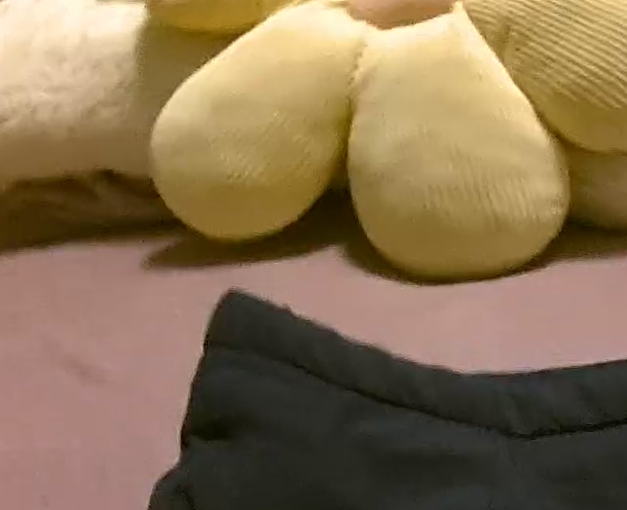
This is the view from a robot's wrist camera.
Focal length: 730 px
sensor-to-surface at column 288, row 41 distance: 0.555 m
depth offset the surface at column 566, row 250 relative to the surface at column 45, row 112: -0.206 m
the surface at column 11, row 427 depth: 0.358 m
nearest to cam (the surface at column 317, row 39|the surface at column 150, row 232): the surface at column 317, row 39
